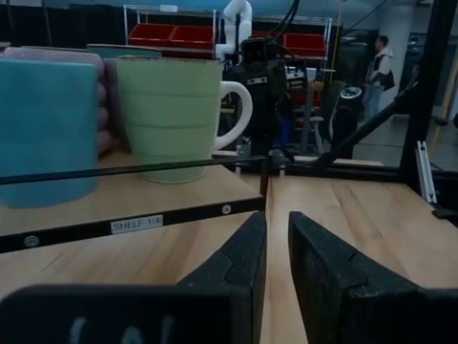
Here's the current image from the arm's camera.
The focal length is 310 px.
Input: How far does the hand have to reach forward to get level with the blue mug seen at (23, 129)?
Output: 9.6cm more.
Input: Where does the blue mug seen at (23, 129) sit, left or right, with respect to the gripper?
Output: Pretty sure it's left.
